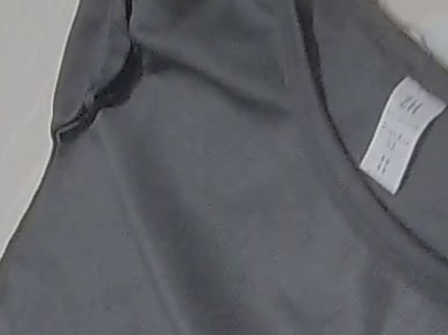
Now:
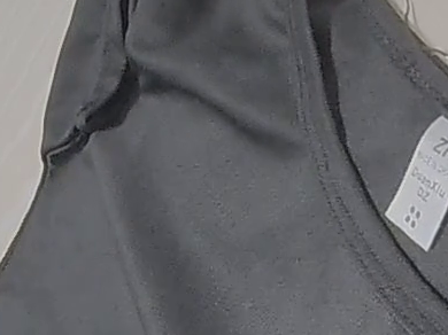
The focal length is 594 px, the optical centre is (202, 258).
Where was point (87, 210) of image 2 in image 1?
[96, 181]
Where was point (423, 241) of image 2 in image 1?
[391, 185]
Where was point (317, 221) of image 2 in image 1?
[303, 175]
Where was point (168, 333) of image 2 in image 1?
[173, 281]
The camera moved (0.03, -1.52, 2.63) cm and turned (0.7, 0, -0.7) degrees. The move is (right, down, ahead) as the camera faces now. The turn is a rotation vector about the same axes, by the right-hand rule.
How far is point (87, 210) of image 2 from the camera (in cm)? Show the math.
Same point in image 1: (96, 181)
Lens distortion: small
Corrected for the turn = (96, 181) rotated by (-0.7, 0, 0.7) degrees = (97, 187)
Parallax in y = 187 - 210 = -23 px
Pixels from centre = 187 - 258 = -71 px
Depth = (focal length * move down - pixels from centre * move ahead) / parallax = (594 * (-1.52) - (-71) * 2.63) / (-23) = (-902.88 - (-186.73)) / (-23) = -716.15 / (-23) = 31.1 cm
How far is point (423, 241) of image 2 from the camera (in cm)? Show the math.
Same point in image 1: (391, 185)
Lens distortion: too large to triangulate
Estimated depth ~ 15.1 cm
